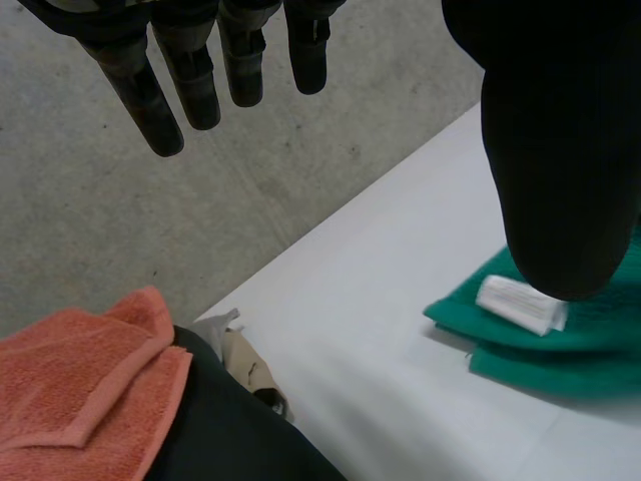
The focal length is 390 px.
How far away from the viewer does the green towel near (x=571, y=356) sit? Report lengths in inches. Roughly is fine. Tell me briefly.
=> About 9 inches.
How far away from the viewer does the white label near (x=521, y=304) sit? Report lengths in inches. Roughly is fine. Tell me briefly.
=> About 10 inches.
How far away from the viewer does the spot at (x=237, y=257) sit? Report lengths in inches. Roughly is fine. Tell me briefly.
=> About 27 inches.
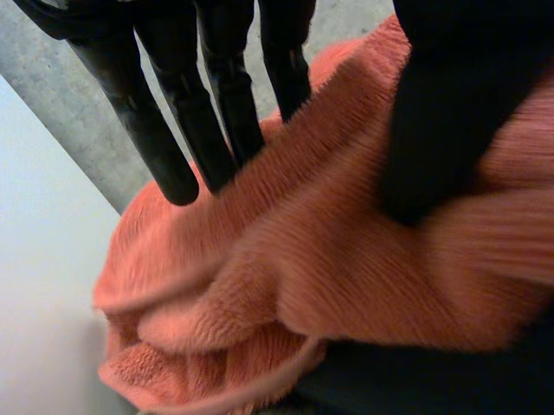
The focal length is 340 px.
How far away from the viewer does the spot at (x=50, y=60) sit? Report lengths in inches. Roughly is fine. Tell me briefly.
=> About 17 inches.
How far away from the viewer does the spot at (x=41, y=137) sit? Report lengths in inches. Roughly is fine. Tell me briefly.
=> About 16 inches.
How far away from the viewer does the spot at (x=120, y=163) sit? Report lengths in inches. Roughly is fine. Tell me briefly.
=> About 18 inches.
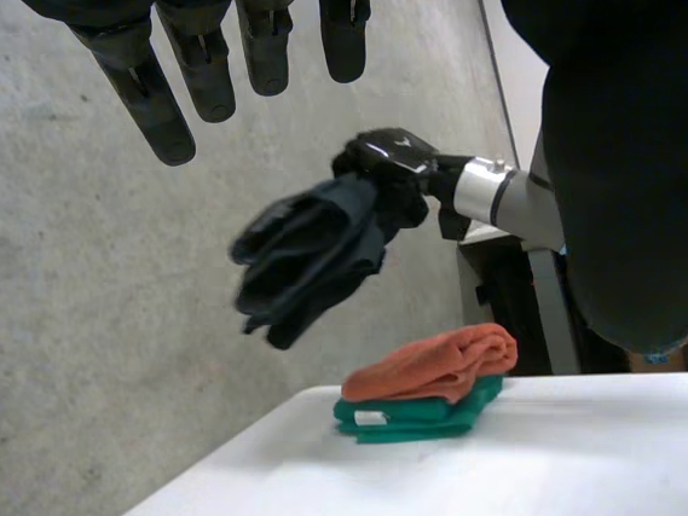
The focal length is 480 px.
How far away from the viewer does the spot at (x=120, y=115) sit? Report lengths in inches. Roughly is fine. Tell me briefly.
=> About 31 inches.
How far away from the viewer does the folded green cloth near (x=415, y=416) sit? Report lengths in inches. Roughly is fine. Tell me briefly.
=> About 25 inches.
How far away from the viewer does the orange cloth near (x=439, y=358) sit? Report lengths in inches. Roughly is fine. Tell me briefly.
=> About 24 inches.
